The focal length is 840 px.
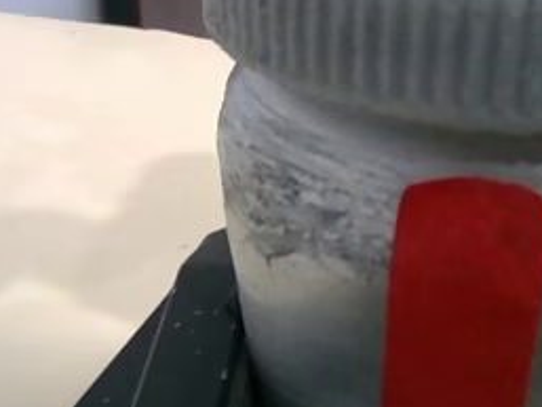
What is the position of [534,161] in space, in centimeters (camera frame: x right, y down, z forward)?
(1.7, -0.3, 5.3)

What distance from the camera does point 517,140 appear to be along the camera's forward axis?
53 millimetres

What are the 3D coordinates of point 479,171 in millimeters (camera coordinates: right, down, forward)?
(14, -2, 54)

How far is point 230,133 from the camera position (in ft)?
0.211

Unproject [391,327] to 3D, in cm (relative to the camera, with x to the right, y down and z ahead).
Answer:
(0.8, 0.9, 5.7)

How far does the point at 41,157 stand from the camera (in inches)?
19.68

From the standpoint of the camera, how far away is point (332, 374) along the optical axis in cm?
6.2

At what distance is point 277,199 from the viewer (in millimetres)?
61

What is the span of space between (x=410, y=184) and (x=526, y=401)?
1.7 cm

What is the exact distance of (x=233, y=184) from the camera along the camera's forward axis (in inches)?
2.55

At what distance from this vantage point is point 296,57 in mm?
56

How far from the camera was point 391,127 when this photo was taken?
0.182 ft

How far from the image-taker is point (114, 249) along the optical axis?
41.3cm
